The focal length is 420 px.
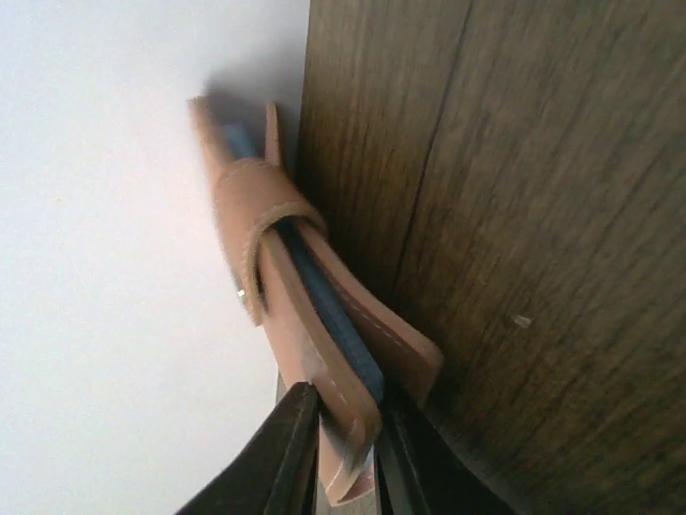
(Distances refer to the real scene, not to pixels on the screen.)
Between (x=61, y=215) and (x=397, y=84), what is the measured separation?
119 millimetres

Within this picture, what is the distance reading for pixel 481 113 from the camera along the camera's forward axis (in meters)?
0.061

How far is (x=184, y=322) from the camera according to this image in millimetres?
200

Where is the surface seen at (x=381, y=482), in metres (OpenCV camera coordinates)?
(0.008, 0.044, 0.082)

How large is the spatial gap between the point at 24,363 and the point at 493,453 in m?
0.197

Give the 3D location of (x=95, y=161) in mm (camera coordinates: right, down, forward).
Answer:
(-76, -30, 128)

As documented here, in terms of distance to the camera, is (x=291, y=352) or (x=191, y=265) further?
(x=191, y=265)

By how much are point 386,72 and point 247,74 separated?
0.060 meters

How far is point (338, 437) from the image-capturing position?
82mm

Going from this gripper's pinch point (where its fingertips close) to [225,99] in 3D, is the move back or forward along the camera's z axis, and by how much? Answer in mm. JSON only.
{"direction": "forward", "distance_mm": 34}

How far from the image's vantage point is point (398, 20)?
0.076m

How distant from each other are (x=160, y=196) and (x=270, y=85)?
0.055 metres

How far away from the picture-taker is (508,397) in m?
0.066

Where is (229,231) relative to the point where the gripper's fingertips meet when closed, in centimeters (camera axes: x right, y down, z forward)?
(-2.9, -4.1, 0.7)

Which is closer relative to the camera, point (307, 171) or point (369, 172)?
point (369, 172)

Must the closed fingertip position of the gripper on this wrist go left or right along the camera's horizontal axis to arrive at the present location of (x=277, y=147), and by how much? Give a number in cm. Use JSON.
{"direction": "left", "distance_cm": 2.0}

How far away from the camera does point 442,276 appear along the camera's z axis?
0.254 ft

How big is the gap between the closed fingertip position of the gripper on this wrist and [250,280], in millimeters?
37

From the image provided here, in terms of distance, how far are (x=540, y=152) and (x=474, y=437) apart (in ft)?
0.171

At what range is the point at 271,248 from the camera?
0.298 ft

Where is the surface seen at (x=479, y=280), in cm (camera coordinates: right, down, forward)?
(2.2, 0.4, 6.8)

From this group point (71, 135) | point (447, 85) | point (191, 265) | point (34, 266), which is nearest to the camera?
point (447, 85)

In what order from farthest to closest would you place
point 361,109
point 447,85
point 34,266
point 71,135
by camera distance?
point 34,266
point 71,135
point 361,109
point 447,85

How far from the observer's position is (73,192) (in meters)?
0.133

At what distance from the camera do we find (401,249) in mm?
90

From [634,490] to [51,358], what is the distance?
8.42 inches

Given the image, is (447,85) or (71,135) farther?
(71,135)
